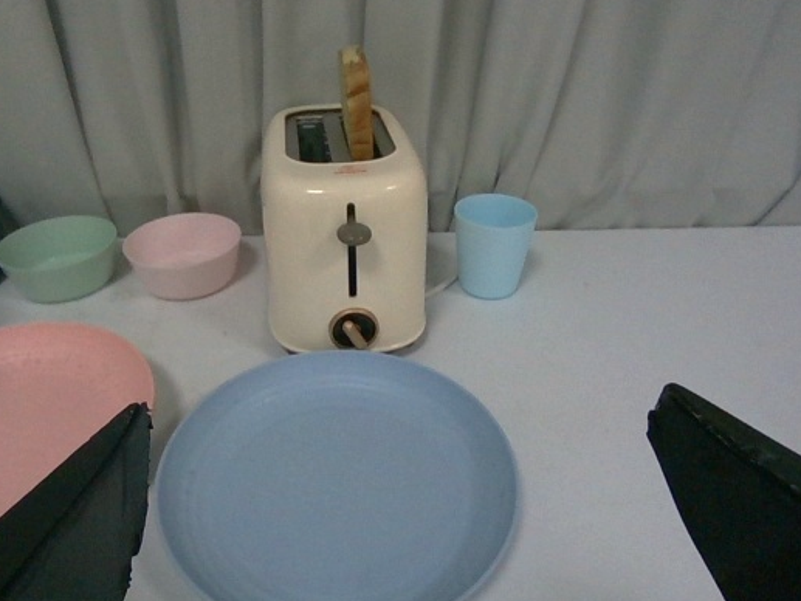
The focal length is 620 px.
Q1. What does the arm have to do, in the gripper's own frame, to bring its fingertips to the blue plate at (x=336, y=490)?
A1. left 0.1 in, down 10.3 in, forward 8.0 in

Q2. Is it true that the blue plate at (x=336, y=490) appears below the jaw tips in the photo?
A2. yes

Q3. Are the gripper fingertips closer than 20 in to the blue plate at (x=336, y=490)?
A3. yes

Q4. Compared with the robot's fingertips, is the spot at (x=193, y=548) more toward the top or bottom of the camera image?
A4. bottom

